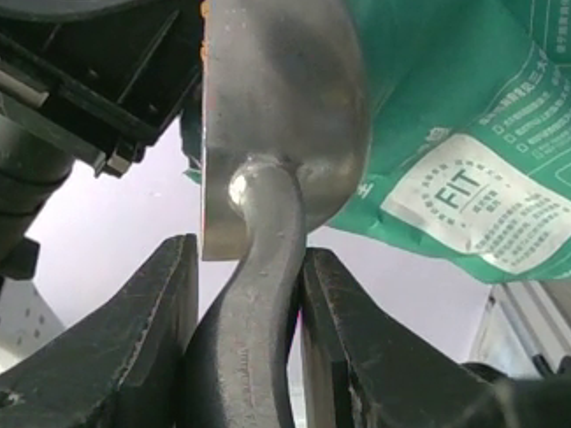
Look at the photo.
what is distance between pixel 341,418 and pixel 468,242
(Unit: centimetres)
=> Straight-line distance, pixel 341,418 to pixel 468,242: 26.0cm.
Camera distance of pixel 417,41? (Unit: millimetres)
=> Pixel 417,41 is at a depth of 248mm.
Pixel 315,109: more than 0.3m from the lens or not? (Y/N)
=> N
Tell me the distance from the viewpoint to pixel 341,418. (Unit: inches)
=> The distance from the camera to pixel 341,418 is 3.2in.
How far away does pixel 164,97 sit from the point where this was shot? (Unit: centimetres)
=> Pixel 164,97 sits 33.4cm from the camera.
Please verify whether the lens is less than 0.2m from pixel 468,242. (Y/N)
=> N
